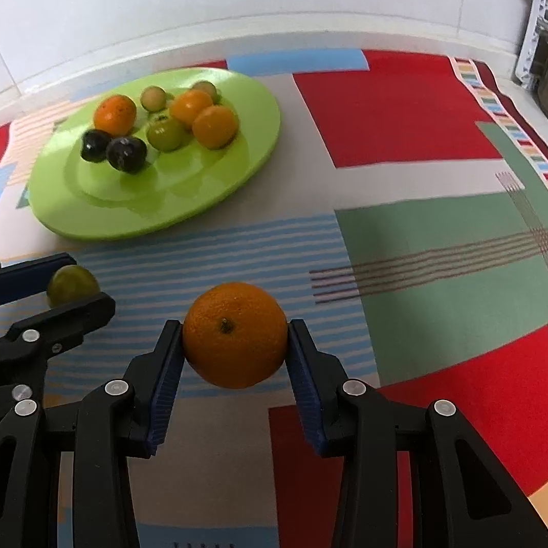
The large fruit is approximately 3.5 cm in width.
Between the patterned mat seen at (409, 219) and the large fruit seen at (235, 334), the distance is 14.8 cm.
